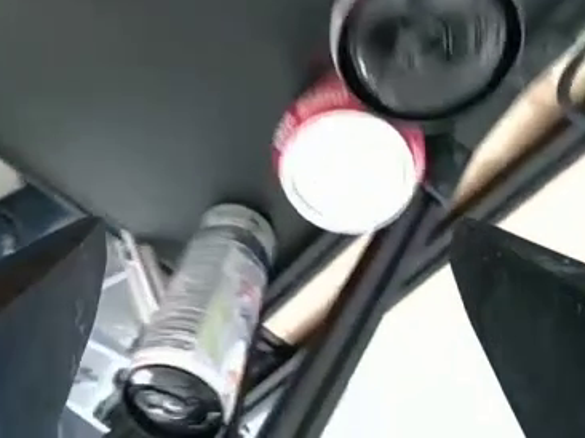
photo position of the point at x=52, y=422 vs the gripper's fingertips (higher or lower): lower
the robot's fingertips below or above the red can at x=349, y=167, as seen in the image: below
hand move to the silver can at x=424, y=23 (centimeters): right by 5.0; up by 3.8; forward by 6.7
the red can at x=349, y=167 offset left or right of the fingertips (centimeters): right by 4.1
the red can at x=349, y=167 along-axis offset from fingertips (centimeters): 10.8
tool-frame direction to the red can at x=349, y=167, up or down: down
